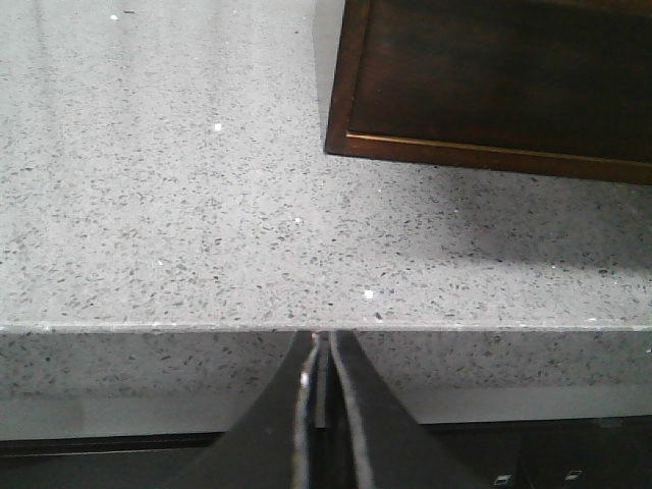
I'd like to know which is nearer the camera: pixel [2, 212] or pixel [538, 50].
pixel [2, 212]
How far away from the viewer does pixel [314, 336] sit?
approx. 111 mm
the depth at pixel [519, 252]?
approx. 237 mm
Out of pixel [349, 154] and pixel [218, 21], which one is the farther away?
pixel [218, 21]
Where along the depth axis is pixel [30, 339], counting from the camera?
approx. 172 mm
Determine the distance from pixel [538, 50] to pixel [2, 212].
approx. 267 mm
